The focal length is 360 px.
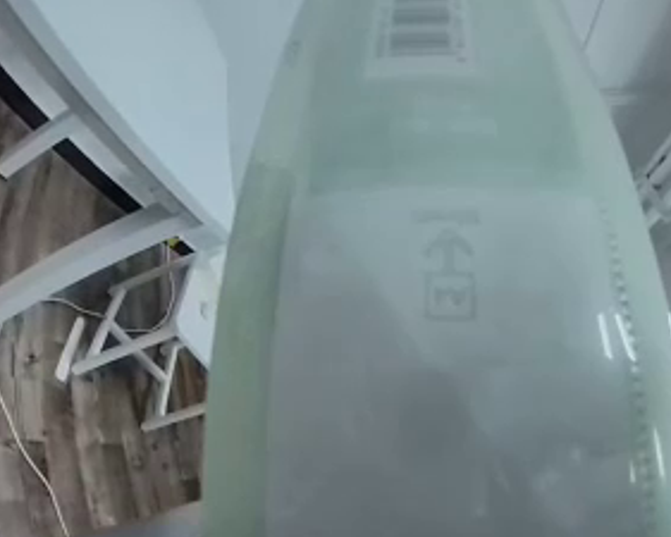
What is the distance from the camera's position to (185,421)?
5.301ft

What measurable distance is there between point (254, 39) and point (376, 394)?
4.269ft

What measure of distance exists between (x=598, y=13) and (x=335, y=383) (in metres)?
1.73

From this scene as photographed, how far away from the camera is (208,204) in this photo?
2.266ft

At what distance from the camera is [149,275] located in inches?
59.12

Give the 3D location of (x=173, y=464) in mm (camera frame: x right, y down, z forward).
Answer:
(-714, 781, 1413)

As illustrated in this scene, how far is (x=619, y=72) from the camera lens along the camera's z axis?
1.28 metres

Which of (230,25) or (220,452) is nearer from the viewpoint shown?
(220,452)

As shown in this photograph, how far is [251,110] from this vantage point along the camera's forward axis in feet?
4.36

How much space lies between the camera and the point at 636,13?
3.240 feet

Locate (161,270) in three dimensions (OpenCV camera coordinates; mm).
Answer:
(-713, 4, 1507)

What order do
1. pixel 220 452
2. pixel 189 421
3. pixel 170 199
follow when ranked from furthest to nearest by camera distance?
pixel 189 421, pixel 170 199, pixel 220 452

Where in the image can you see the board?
(445, 282)

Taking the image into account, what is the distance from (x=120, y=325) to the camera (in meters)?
1.47

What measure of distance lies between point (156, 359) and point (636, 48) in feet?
8.54

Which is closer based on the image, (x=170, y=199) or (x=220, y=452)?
(x=220, y=452)

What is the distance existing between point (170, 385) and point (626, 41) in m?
2.54

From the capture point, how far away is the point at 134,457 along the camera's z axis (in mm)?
1237
